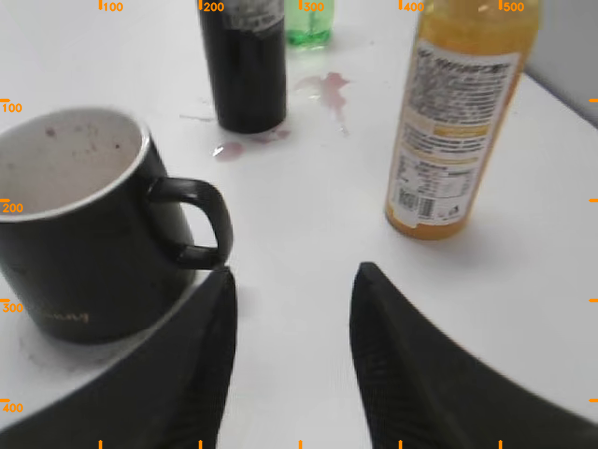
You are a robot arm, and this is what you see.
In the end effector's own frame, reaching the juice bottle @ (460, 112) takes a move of 0.08 metres to the right, 0.03 metres up and 0.11 metres forward.
